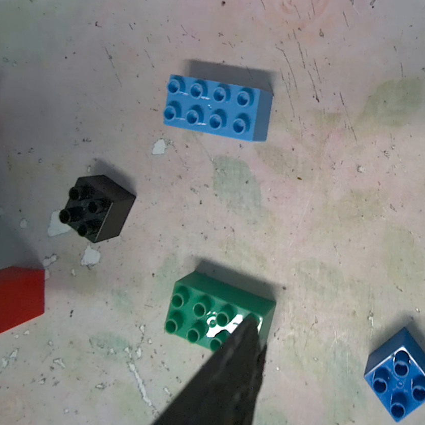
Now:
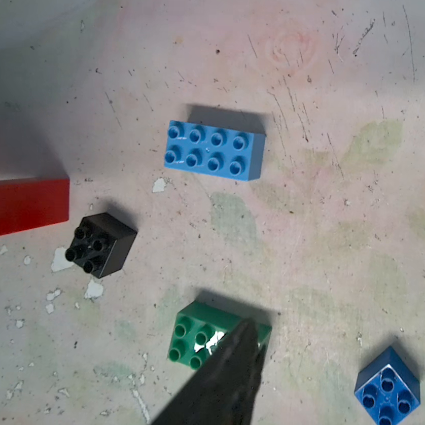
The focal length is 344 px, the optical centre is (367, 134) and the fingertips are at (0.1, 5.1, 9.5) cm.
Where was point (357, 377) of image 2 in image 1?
[368, 360]
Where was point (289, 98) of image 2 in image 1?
[299, 53]
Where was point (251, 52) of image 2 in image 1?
[259, 4]
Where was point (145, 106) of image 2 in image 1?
[146, 62]
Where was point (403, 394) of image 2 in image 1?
[419, 380]
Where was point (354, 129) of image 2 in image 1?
[370, 88]
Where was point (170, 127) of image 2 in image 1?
[170, 81]
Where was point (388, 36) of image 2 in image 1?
out of view
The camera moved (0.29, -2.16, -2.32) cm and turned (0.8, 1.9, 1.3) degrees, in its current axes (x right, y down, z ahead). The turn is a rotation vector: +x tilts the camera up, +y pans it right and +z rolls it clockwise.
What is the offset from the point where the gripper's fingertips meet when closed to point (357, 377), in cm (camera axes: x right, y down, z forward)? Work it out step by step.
Match in image 1: (368, 360)
Lens distortion: small, but non-square pixels can throw off triangulation
Depth by eye: about 24.1 cm
Right of the camera: about -0.7 cm
Down from the camera: about 15.9 cm
Offset = (right, down, depth) - fingertips = (-0.7, 15.9, 24.1) - (0.1, 5.1, 9.5) = (-0.8, 10.8, 14.6) cm
Between the fingers? no
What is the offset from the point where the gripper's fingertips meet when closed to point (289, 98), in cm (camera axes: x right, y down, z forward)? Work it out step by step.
Match in image 1: (299, 53)
Lens distortion: small, but non-square pixels can throw off triangulation
Depth by eye: about 25.7 cm
Right of the camera: about -5.8 cm
Down from the camera: about -2.5 cm
Offset = (right, down, depth) - fingertips = (-5.8, -2.5, 25.7) - (0.1, 5.1, 9.5) = (-5.9, -7.6, 16.2) cm
Between the fingers? no
